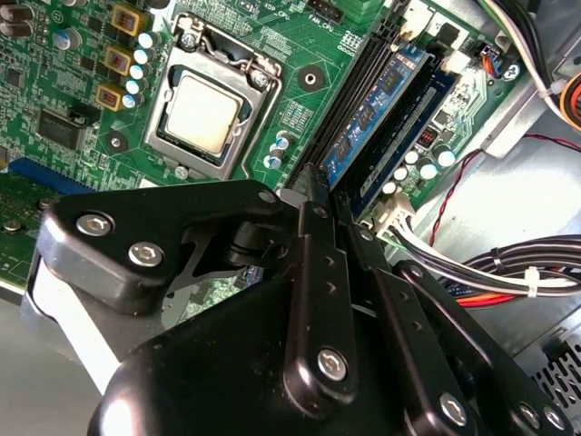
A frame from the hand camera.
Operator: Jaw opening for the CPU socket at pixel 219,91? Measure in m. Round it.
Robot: 0.05
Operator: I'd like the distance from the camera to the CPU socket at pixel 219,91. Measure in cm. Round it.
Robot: 16
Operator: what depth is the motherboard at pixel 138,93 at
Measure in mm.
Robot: 170
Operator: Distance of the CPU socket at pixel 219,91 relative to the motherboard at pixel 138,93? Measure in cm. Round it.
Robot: 4
